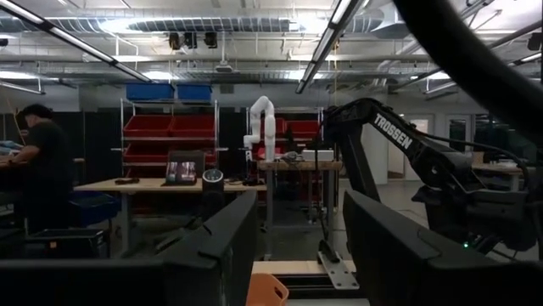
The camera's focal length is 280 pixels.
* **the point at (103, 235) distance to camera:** 204 centimeters.
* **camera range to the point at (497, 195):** 38 centimeters.
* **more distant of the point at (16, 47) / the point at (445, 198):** The point at (16, 47).
